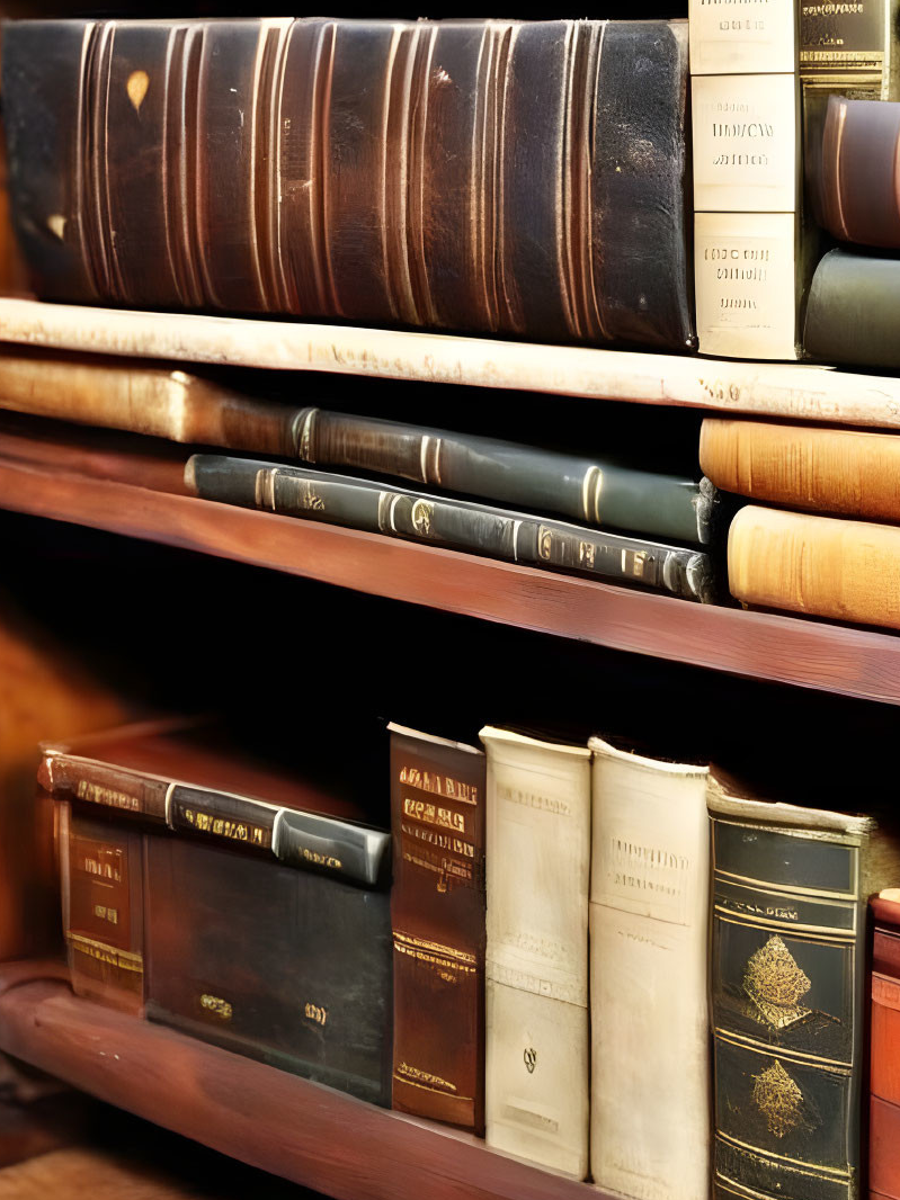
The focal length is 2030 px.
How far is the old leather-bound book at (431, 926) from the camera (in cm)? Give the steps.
Opposite edges: (436, 736), (438, 1121)
Actual size ≈ 23.8 cm
Apparent size = √((438 - 436)² + (1121 - 736)²) = 385 px
Depth = focal length · actual size / apparent size = 2030 · 23.8 / 385 = 125.5 cm
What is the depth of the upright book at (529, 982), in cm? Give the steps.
Opposite edges: (535, 736), (535, 1164)
Actual size ≈ 25.3 cm
Apparent size = 1164 - 736 = 428 px
Depth = focal length · actual size / apparent size = 2030 · 25.3 / 428 = 120.0 cm
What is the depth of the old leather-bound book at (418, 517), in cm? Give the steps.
Opposite edges: (186, 467), (716, 580)
Actual size ≈ 31.7 cm
Apparent size = √((716 - 186)² + (580 - 467)²) = 542 px
Depth = focal length · actual size / apparent size = 2030 · 31.7 / 542 = 118.7 cm
